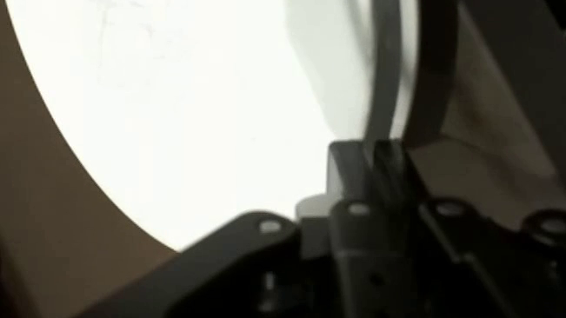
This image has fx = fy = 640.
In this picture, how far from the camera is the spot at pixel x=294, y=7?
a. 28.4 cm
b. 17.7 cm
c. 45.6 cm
b.
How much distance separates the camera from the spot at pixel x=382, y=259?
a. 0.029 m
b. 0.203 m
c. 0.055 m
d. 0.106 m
d.
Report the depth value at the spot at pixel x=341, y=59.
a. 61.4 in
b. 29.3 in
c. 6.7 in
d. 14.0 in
c.
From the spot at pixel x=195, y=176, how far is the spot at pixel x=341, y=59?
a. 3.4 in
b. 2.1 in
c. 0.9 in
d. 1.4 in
a.
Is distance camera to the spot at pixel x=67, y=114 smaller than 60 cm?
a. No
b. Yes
b.
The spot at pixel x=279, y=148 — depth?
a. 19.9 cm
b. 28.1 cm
a.
